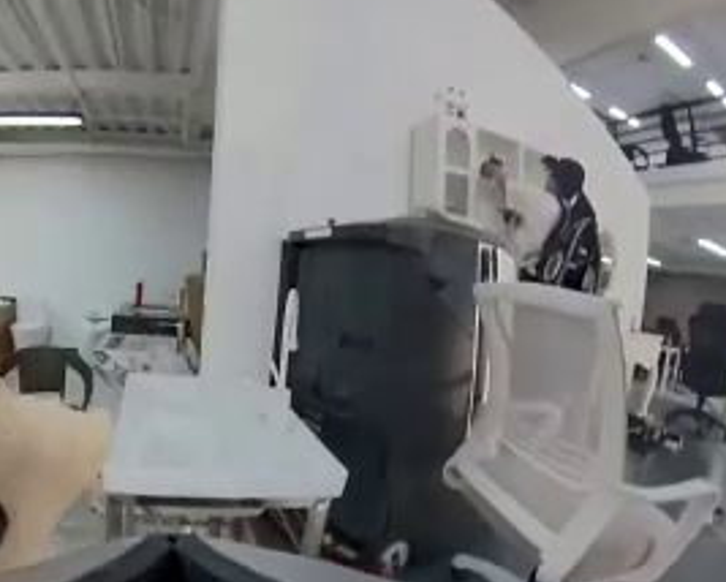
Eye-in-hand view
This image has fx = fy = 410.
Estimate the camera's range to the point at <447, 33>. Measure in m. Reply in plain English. Around 2.96 meters.
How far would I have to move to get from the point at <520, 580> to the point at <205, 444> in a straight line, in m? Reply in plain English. Approximately 1.00 meters.
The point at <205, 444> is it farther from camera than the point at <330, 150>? no
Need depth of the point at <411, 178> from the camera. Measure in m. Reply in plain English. It's roughly 2.84 meters from the lens.
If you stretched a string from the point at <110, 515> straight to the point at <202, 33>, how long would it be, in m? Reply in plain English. 3.05 meters or so.
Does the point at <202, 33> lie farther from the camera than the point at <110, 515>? yes
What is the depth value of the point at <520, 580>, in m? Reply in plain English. Maybe 1.09 meters.
